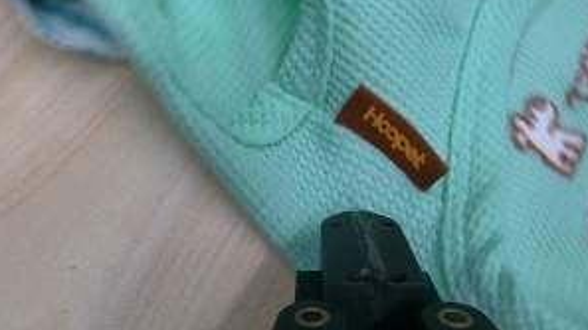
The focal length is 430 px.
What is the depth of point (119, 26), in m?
0.10
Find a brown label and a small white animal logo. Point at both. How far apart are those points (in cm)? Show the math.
Brown label: at (367, 115), depth ≈ 9.9 cm
Small white animal logo: at (559, 143), depth ≈ 10.9 cm
Difference across the image ≈ 5.0 cm
Depth difference = 10.9 - 9.9 = 1.0 cm
Total distance = sqrt(difference across the image^2 + depth difference^2) = sqrt(5.0^2 + 1.0^2) = 5.1 cm
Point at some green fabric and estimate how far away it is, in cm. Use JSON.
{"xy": [256, 56], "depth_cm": 10.3}
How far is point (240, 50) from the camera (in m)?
0.10
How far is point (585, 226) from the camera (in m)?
0.10
